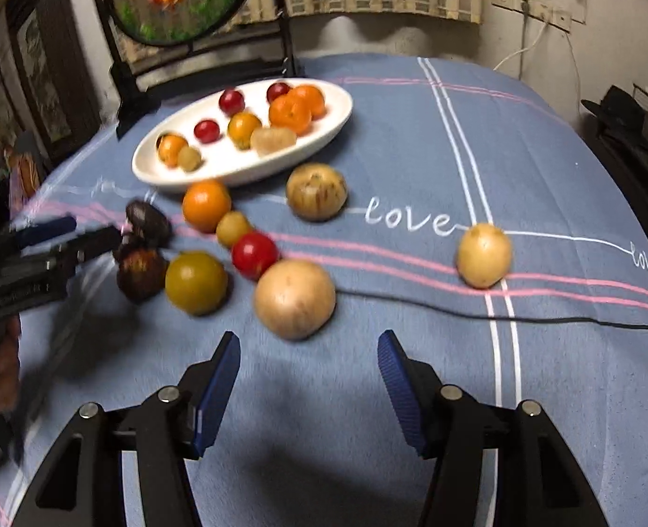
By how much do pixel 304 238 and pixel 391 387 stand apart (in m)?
0.129

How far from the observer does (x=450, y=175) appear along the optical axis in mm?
221

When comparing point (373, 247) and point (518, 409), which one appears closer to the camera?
point (518, 409)

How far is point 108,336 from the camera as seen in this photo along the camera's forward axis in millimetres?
163

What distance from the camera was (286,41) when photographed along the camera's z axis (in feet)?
1.137

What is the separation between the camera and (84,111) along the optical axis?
37.34 inches

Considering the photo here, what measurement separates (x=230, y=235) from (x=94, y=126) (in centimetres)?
157.6

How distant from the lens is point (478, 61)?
0.740 m

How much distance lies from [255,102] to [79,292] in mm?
326

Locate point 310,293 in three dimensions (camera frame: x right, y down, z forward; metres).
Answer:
(-0.006, 0.014, 0.139)

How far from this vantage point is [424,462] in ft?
0.346

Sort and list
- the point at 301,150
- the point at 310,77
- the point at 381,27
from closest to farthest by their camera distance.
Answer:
the point at 301,150 → the point at 310,77 → the point at 381,27

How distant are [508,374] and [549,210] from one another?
14.7 centimetres

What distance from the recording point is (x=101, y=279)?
19.7 centimetres

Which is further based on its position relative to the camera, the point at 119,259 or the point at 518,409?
the point at 119,259

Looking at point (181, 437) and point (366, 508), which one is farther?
point (366, 508)

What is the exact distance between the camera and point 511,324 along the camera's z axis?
0.459 feet

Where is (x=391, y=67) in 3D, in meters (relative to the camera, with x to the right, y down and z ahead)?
(0.120, -0.334, 0.404)

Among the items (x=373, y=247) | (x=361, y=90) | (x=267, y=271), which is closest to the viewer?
(x=267, y=271)

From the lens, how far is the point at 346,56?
0.482 metres

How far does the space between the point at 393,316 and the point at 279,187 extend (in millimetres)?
147

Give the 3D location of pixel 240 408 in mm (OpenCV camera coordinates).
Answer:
(-43, 75, 132)

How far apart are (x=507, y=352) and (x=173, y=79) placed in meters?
0.605
